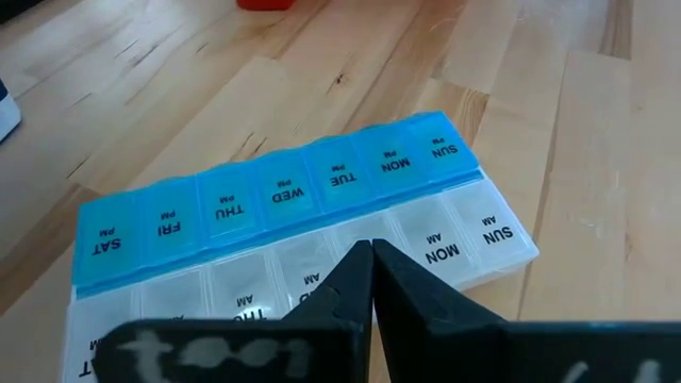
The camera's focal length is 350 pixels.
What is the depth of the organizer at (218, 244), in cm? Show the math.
True size ~ 19.1 cm
Edges: (74, 293), (495, 188)
Size in pixels = sqrt((495 - 74)**2 + (293 - 188)**2) = 434 px
Distance = focal length * true size / size in pixels = 350 * 19.1 / 434 = 15.4 cm
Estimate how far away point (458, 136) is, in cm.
18.1
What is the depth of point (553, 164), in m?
0.211
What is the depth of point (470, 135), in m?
0.225
